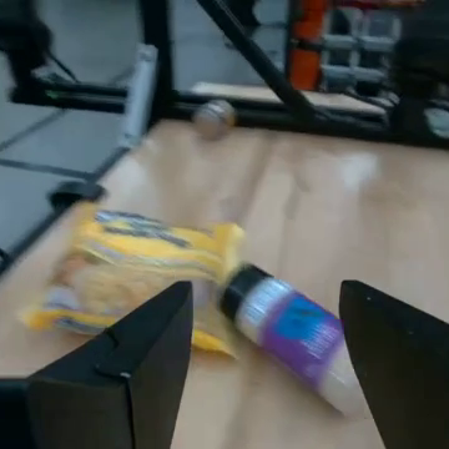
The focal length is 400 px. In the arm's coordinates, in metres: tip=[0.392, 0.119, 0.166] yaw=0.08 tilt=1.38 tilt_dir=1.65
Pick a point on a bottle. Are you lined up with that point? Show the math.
Bottle: pixel (293, 329)
Where the gripper would land, going straight down: below the picture
Error right in the picture ≈ 0.031 m
Error up in the picture ≈ 0.094 m
Picture right, in the arm's axes = (cos(yaw), sin(yaw)) = (cos(0.08), sin(0.08)) = (0.997, 0.080)
Picture up, in the arm's axes = (-sin(yaw), cos(yaw)) = (-0.080, 0.997)
Move = error right * picture right + error up * picture up = 0.031 * (0.997, 0.080) + 0.094 * (-0.080, 0.997) = (0.023, 0.096) m
Target = tip + move = (0.392, 0.119) + (0.023, 0.096) = (0.415, 0.215) m
Distance to move = sqrt(0.023^2 + 0.096^2) = 0.099 m
Lined up (within 0.02 m)? 0.099 >= 0.02, so no
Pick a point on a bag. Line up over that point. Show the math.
Bag: pixel (139, 267)
Where the gripper would land, going straight down: below the picture
Error right in the picture ≈ -0.075 m
Error up in the picture ≈ 0.146 m
Picture right, in the arm's axes = (cos(yaw), sin(yaw)) = (cos(0.08), sin(0.08)) = (0.997, 0.080)
Picture up, in the arm's axes = (-sin(yaw), cos(yaw)) = (-0.080, 0.997)
Move = error right * picture right + error up * picture up = -0.075 * (0.997, 0.080) + 0.146 * (-0.080, 0.997) = (-0.086, 0.140) m
Target = tip + move = (0.392, 0.119) + (-0.086, 0.140) = (0.306, 0.259) m
Distance to move = sqrt((-0.086)^2 + 0.140^2) = 0.164 m
Lined up before the move (within 0.02 m)? 0.164 >= 0.02, so no
